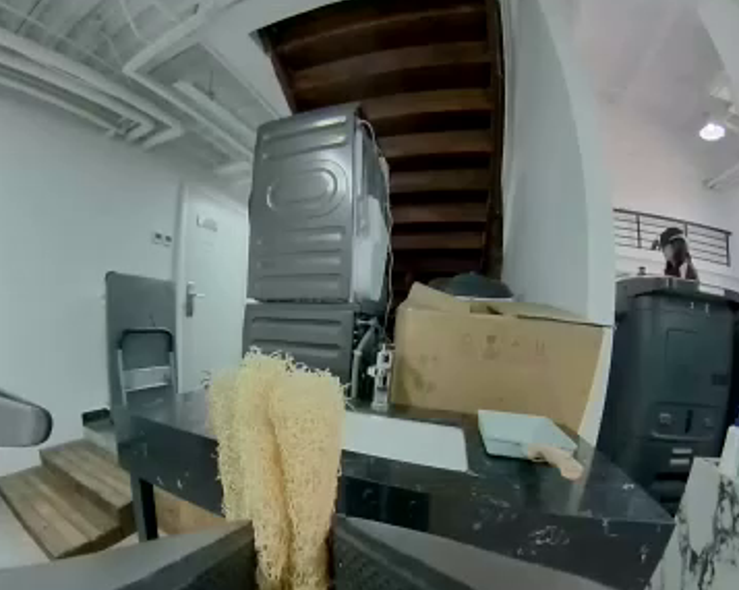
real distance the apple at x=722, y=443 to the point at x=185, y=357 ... no apple in this image
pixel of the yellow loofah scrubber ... x=282, y=483
